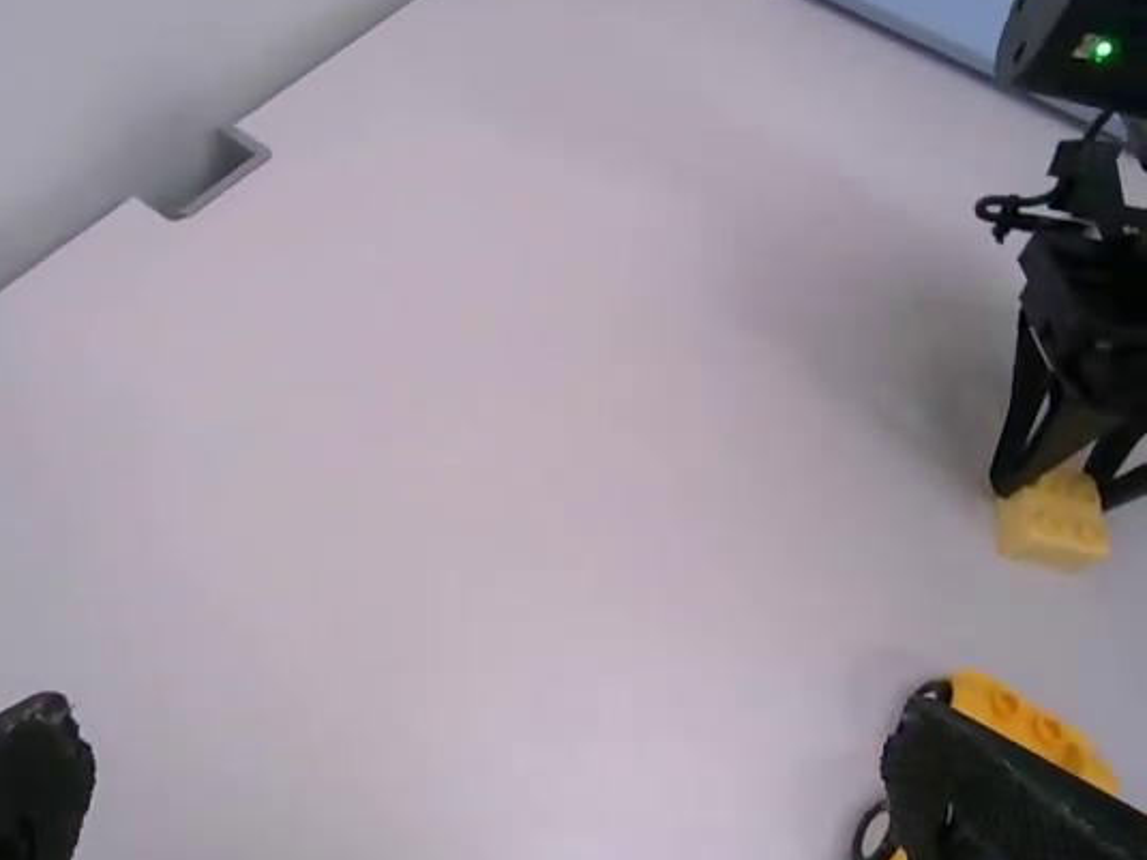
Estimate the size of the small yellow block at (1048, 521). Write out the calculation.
Physical size ~ 3.7 cm
Endpoints: (1038, 481), (1061, 570)
Apparent size = sqrt((1061 - 1038)**2 + (570 - 481)**2) = 92 px
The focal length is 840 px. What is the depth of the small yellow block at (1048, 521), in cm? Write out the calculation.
Distance from the camera = focal length * physical size / apparent size = 840 * 3.7 / 92 = 33.8 cm
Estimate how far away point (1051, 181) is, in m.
0.461
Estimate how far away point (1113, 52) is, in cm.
23.7
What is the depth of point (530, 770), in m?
0.293
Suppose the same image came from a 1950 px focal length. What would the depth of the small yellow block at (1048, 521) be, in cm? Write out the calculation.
Distance from the camera = focal length * physical size / apparent size = 1950 * 3.7 / 92 = 78.4 cm
